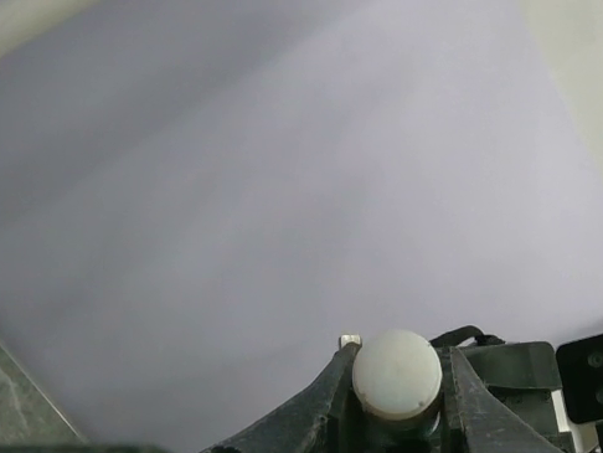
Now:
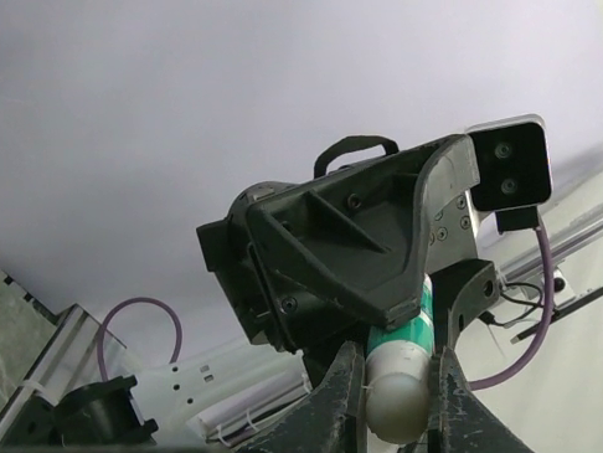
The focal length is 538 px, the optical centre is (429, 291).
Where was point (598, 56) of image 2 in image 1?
out of view
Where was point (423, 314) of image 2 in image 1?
moved
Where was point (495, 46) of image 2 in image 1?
[520, 225]
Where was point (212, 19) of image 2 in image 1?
[285, 224]
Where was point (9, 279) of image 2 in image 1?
hidden
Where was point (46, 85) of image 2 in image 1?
[152, 285]
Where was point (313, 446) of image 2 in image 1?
on the gripper
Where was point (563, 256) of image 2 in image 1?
out of view
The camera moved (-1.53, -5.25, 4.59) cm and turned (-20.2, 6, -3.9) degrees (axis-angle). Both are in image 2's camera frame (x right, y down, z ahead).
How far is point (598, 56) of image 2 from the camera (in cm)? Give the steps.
In image 1: out of view, so can't triangulate
Depth: about 82.3 cm
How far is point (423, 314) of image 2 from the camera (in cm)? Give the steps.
In image 1: it moved, so can't triangulate
Depth: about 15.1 cm
